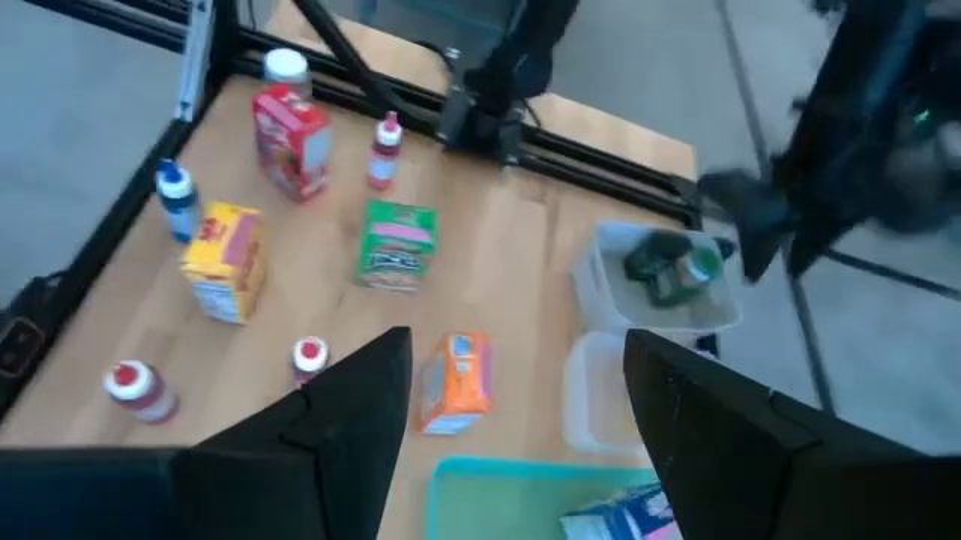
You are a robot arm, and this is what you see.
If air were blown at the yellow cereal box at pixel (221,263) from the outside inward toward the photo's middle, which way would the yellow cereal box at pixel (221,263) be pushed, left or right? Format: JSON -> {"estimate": "right"}
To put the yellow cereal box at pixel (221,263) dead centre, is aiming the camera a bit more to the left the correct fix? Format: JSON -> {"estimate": "yes"}
